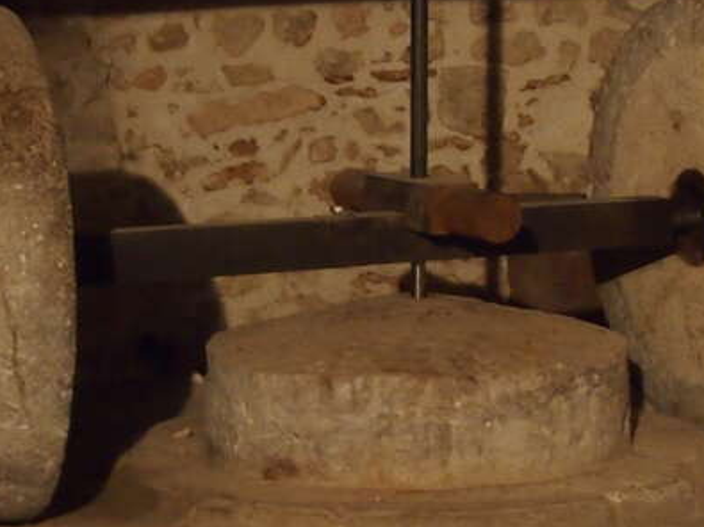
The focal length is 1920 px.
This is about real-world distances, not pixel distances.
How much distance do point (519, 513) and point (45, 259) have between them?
1.06 m

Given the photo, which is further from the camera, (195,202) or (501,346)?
(195,202)

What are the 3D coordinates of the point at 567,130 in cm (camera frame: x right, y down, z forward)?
(64, -40, 573)

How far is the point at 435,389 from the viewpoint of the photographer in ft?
13.2

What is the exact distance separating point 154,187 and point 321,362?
1466mm

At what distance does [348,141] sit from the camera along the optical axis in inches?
219

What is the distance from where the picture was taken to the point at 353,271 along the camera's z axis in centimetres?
562

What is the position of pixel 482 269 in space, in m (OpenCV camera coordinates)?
(0.39, 0.02, 5.72)

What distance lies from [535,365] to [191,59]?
177 cm

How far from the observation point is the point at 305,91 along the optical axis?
218 inches

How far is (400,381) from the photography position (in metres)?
4.02

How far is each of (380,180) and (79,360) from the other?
1.32 metres

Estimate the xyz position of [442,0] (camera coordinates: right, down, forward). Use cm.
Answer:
(26, -76, 560)

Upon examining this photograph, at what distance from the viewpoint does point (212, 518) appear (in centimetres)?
392

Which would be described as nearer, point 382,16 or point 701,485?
point 701,485

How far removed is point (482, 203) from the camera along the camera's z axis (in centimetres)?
410

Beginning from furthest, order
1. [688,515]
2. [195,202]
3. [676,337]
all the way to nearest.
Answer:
[195,202] → [676,337] → [688,515]

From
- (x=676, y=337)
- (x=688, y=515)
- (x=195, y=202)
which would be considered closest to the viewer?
(x=688, y=515)

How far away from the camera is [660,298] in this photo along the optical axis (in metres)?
4.72

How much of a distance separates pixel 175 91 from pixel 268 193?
39cm

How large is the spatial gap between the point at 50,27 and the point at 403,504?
202cm

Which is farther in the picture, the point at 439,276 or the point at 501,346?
the point at 439,276

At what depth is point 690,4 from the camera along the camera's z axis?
4.51m
